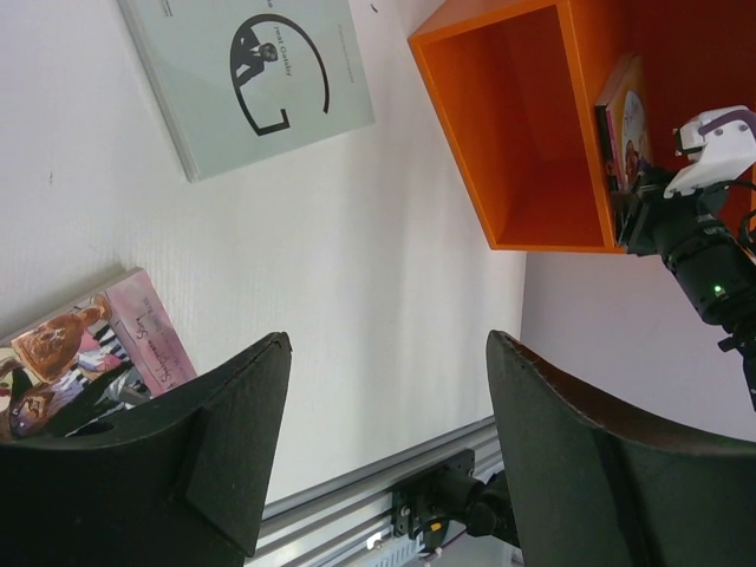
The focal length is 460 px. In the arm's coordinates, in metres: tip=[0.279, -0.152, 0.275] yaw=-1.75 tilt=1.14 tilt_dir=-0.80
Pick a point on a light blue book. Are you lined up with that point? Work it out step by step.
Light blue book: at (255, 79)
Going straight down, the gripper lands at: (108, 306)
Error right in the image ≈ 0.113 m
Error up in the image ≈ 0.179 m
Image right, in the arm's axes = (cos(yaw), sin(yaw)) = (cos(-1.75), sin(-1.75)) = (-0.178, -0.984)
Image up, in the arm's axes = (-sin(yaw), cos(yaw)) = (0.984, -0.178)
Move = error right × image right + error up × image up = 0.113 × (-0.178, -0.984) + 0.179 × (0.984, -0.178) = (0.156, -0.143) m
Goal = tip + move = (0.279, -0.152) + (0.156, -0.143) = (0.435, -0.295) m
Length of the move = √(0.156² + (-0.143)²) = 0.212 m
Lined up (within 0.02 m)? 0.212 ≥ 0.02, so no
